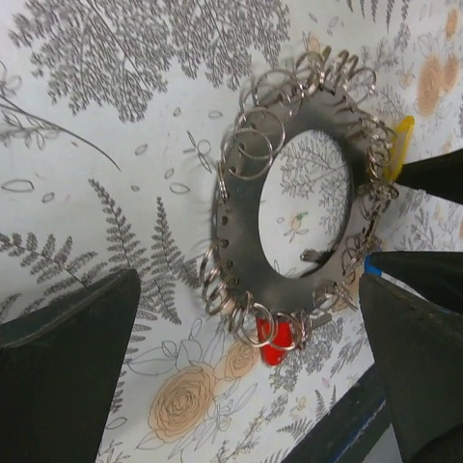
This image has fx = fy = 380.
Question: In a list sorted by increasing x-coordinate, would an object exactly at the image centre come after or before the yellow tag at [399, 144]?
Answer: Before.

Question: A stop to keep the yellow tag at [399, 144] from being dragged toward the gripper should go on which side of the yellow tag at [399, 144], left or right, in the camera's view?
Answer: Left.

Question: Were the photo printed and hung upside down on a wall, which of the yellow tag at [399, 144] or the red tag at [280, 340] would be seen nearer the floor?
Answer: The yellow tag.

